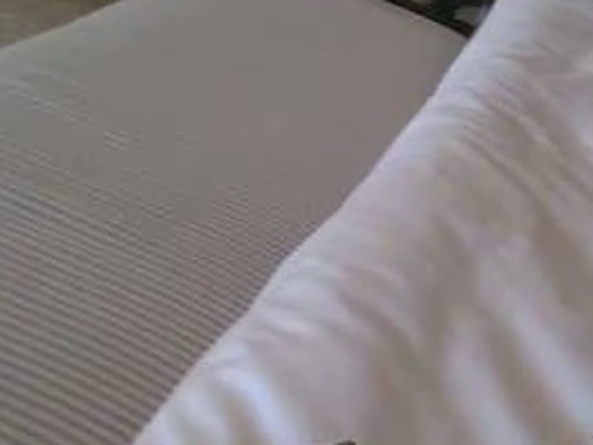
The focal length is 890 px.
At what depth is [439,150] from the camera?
667mm

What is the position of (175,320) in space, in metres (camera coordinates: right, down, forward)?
(-0.090, 0.076, 0.695)

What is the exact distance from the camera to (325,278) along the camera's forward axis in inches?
19.65

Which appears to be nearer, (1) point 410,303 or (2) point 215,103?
(1) point 410,303

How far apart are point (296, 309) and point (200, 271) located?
291mm

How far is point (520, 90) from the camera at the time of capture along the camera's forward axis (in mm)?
811

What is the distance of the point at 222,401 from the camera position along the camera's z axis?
16.25 inches

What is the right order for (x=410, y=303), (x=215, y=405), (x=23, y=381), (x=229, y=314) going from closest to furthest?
(x=215, y=405) < (x=410, y=303) < (x=23, y=381) < (x=229, y=314)

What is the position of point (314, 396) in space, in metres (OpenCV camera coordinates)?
(0.009, 0.081, 0.410)

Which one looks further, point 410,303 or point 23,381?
point 23,381

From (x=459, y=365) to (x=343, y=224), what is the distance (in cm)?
14.9

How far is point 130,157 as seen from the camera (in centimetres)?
88.3

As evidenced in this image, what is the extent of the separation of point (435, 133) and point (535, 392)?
0.312 meters

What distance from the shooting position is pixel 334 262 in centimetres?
51.8

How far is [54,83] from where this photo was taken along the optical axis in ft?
3.226

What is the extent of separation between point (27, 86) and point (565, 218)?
1.962ft

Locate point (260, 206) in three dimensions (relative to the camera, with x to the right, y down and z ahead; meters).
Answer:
(-0.032, -0.014, 0.857)

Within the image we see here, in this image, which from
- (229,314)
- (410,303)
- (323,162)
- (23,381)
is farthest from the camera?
(323,162)

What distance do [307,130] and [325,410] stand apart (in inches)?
24.88

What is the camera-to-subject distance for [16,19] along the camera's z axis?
2138mm

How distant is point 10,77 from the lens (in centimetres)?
97.8

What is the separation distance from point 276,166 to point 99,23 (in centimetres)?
35.3

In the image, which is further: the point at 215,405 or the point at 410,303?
the point at 410,303
